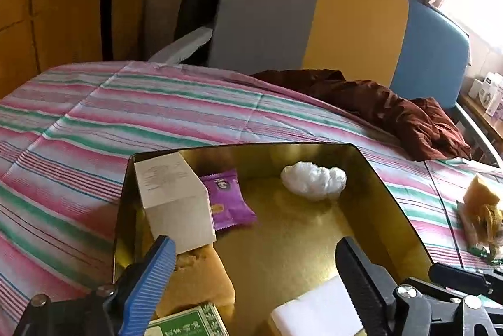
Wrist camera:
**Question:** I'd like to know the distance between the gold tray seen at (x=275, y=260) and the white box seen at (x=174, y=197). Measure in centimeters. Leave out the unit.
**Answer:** 12.1

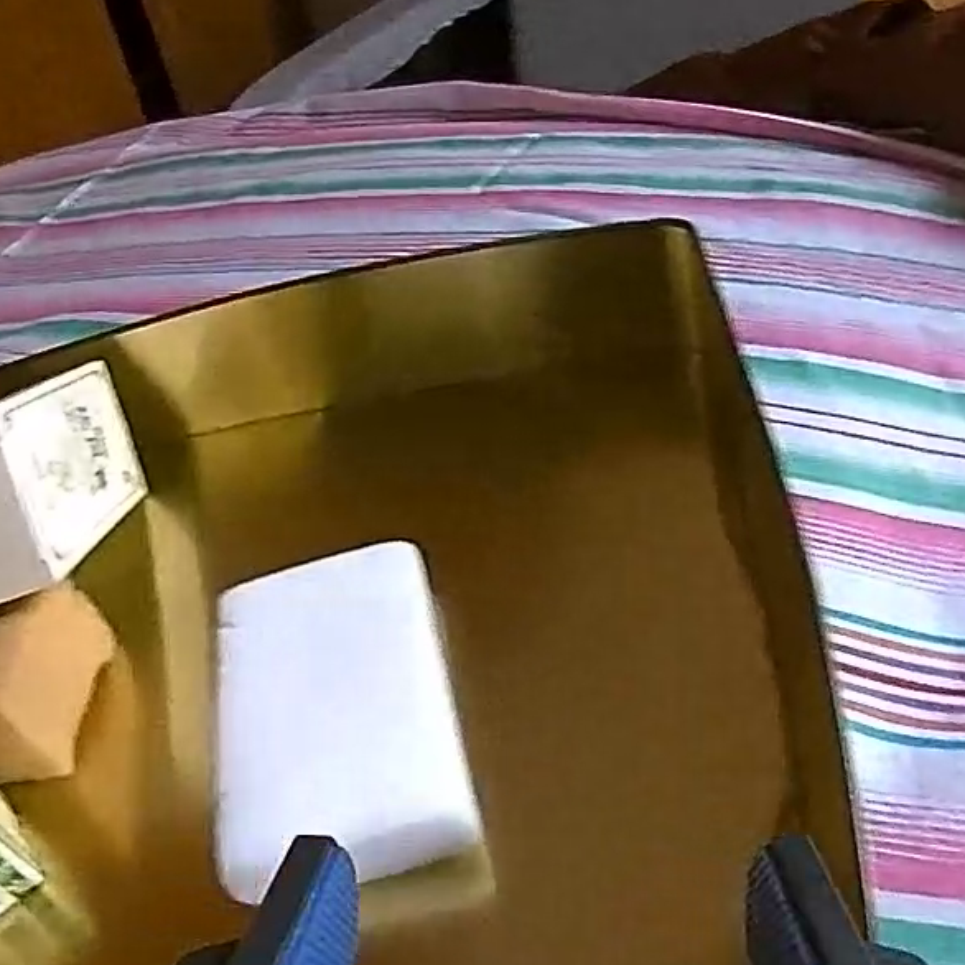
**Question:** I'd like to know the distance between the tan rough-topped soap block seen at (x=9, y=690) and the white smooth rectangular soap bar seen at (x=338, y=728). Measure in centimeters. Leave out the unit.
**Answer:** 9.1

